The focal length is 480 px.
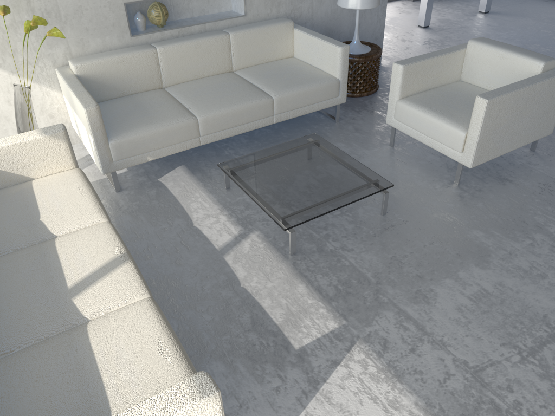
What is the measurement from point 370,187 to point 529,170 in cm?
121

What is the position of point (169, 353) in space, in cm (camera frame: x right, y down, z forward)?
(-35, 48, 158)

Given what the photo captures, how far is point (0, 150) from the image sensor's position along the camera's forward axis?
7.74 ft

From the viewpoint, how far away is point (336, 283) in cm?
235

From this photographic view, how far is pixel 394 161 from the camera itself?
10.7 feet

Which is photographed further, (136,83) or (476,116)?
(136,83)

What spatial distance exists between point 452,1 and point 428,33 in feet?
5.21

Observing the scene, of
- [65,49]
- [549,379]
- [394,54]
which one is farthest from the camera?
[394,54]

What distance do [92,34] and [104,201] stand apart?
120 cm

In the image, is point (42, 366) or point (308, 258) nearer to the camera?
point (42, 366)

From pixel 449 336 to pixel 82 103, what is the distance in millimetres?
2275

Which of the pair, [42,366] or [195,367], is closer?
[42,366]

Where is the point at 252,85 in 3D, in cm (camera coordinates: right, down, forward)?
(-18, -88, 346)

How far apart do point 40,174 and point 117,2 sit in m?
1.43

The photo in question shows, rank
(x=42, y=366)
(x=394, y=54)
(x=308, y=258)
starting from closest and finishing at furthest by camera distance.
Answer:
(x=42, y=366) < (x=308, y=258) < (x=394, y=54)

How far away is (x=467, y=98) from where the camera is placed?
10.3ft

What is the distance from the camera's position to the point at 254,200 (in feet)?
8.57

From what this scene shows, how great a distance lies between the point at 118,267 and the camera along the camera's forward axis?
1.93m

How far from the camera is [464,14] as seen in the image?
6.16 m

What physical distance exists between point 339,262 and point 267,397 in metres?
0.83

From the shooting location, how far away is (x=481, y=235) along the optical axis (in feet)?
8.57

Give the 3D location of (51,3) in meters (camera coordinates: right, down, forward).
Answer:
(-1.44, -1.30, 3.06)

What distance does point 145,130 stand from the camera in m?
2.93
